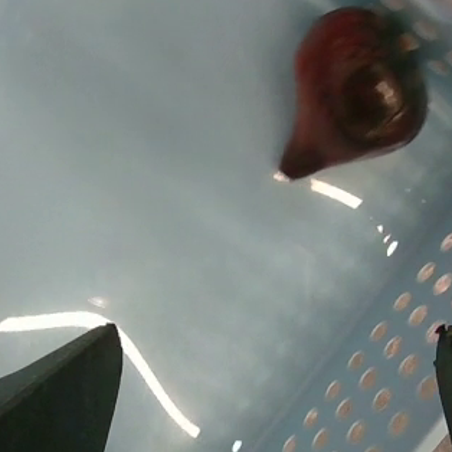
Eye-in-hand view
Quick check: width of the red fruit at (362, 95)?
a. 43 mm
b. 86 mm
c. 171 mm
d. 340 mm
a. 43 mm
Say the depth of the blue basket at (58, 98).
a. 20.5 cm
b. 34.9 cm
a. 20.5 cm
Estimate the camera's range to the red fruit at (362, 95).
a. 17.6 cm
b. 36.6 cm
a. 17.6 cm
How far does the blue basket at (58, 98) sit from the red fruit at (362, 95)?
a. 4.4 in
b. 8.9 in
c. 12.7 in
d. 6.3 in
a. 4.4 in
